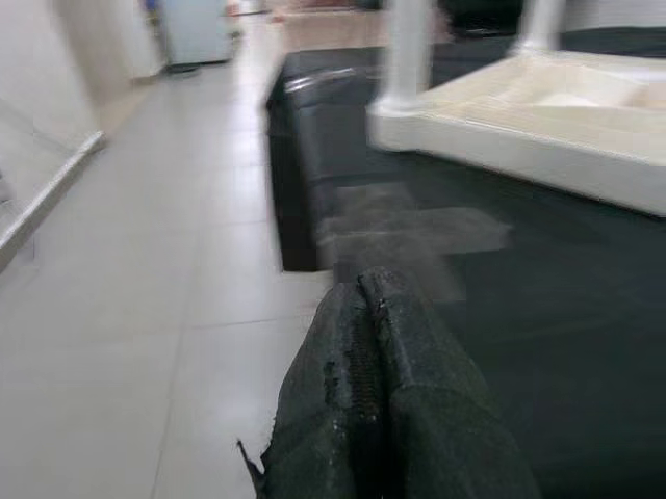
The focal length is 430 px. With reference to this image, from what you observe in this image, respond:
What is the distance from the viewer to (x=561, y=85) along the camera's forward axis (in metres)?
0.518

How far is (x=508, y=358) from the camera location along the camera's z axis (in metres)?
0.208

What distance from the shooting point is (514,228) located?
0.303 metres

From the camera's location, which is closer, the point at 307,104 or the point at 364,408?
the point at 364,408

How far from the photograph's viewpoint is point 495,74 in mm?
527

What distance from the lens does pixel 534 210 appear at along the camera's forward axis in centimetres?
32.3

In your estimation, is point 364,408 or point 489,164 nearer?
point 364,408

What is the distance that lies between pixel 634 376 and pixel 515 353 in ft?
0.176

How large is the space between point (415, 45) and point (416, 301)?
35.9cm

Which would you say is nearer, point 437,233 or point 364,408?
point 364,408

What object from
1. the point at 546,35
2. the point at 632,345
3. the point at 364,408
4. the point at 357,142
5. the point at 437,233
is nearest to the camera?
the point at 364,408

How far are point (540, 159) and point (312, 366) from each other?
1.100ft

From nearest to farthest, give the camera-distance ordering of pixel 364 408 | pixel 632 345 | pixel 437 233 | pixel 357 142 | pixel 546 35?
pixel 364 408
pixel 632 345
pixel 437 233
pixel 357 142
pixel 546 35

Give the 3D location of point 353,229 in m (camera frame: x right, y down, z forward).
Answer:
(0.012, -0.015, 0.308)

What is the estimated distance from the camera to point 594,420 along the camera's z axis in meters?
0.182

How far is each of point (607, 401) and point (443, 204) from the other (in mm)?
183

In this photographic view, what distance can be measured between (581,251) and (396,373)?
265 mm

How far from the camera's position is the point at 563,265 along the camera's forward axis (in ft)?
0.877

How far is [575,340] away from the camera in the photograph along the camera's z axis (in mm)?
217

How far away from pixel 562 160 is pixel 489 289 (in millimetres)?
152

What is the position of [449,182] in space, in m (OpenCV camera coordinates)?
(0.097, -0.058, 0.364)

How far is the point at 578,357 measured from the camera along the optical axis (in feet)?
0.683

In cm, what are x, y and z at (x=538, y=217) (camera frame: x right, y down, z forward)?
(15.0, -2.4, 31.4)
